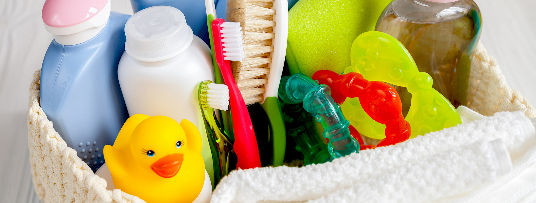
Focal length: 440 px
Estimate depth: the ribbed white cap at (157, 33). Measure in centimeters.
Somewhere near 29.8 cm.
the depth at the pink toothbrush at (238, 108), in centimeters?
Its depth is about 32.9 cm.
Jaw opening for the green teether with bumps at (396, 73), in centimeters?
About 6.5 cm.
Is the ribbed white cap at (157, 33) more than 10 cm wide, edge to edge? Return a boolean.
False
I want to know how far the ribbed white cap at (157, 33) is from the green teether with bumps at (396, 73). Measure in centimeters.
It comes to 17.5 cm.
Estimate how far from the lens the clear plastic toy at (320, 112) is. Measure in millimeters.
The depth is 327 mm.
